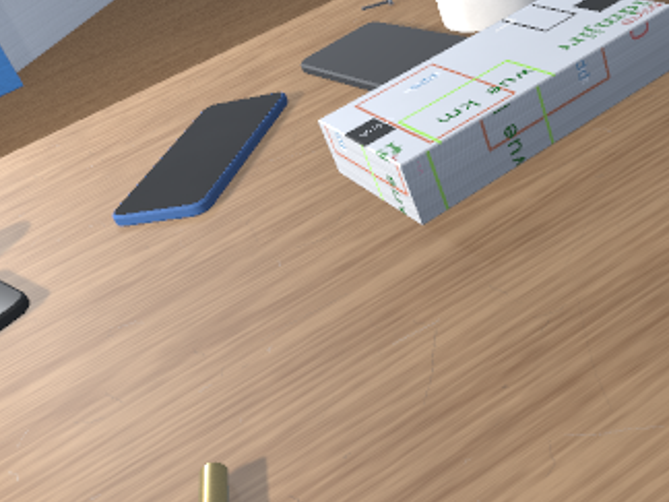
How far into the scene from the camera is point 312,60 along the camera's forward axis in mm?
664

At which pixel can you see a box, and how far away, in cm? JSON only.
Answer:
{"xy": [500, 98], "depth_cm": 44.0}

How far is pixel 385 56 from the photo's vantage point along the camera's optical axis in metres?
0.620

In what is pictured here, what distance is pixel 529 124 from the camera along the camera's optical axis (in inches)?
17.50

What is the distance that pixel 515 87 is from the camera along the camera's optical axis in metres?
0.444

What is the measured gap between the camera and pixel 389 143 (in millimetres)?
443

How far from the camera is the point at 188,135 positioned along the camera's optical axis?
626 mm

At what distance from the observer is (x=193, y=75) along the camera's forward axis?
2.494 ft

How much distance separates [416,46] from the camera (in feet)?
2.019

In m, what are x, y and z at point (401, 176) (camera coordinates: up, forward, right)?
(0.036, 0.426, 0.032)

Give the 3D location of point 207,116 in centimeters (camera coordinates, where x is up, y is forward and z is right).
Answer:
(9.6, 64.3, -8.9)

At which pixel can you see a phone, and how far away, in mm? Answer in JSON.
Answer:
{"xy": [201, 162], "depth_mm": 580}
